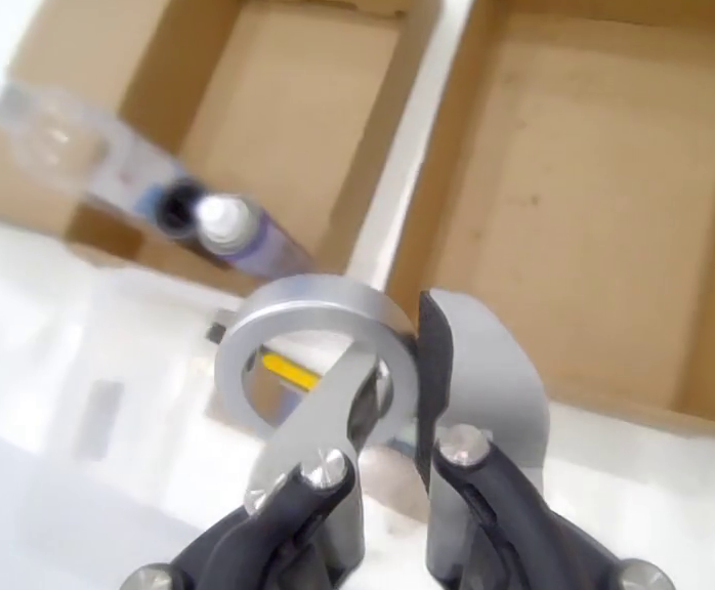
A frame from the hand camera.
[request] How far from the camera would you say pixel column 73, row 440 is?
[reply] 0.347 m
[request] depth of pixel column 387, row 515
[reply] 0.347 m
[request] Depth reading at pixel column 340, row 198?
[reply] 0.358 m
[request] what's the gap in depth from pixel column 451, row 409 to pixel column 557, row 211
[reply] 0.274 m
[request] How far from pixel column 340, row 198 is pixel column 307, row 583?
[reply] 0.301 m
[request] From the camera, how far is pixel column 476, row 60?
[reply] 0.401 m
